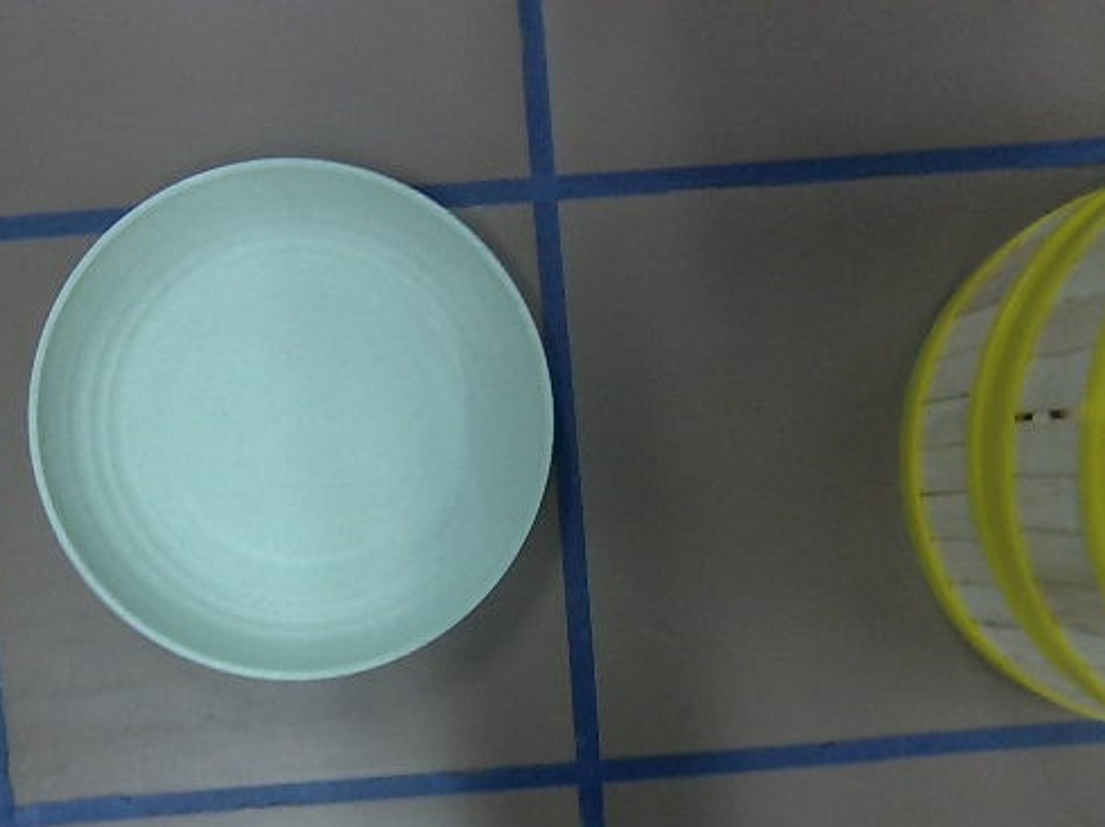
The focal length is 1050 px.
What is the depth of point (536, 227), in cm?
42.2
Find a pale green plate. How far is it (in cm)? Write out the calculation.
Pixel: (292, 389)
Opposite edges: (30, 419), (550, 419)
Span in the image = 550 − 30 = 520 px
Physical span ≈ 19.8 cm
Distance = focal length × physical span ÷ span in the image = 1050 × 19.8 ÷ 520 = 40.0 cm
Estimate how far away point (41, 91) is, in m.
0.417
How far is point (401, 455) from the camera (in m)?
0.423
